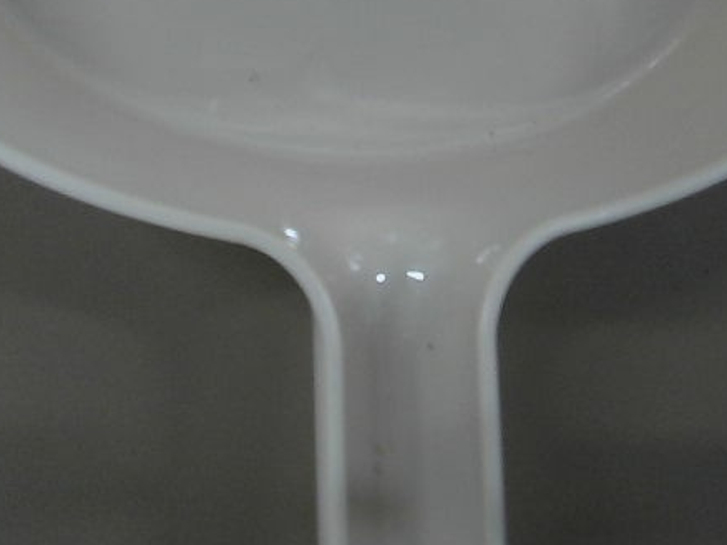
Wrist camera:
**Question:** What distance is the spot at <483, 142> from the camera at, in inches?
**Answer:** roughly 6.5 in

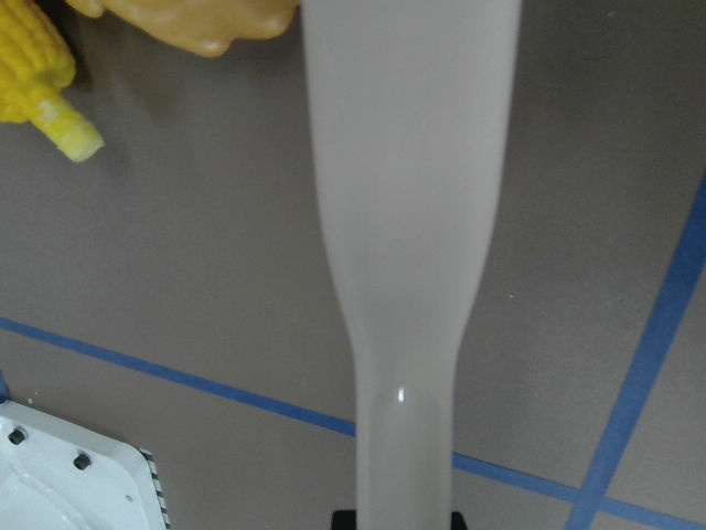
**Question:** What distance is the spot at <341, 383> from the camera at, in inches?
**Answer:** roughly 10.1 in

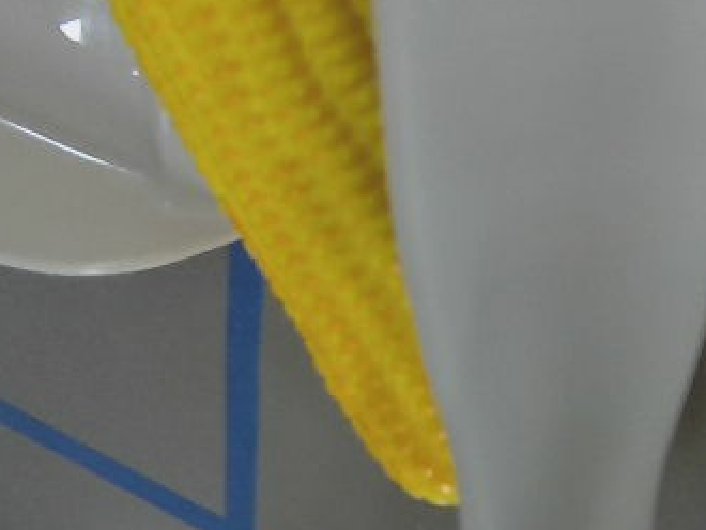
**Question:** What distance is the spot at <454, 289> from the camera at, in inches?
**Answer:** roughly 5.0 in

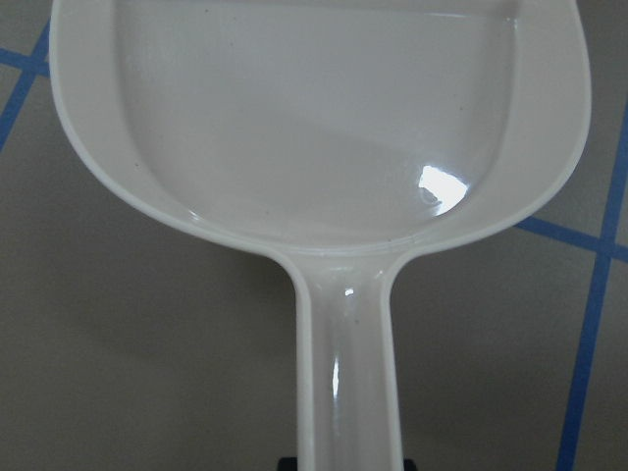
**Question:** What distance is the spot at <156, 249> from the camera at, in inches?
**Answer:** roughly 11.1 in

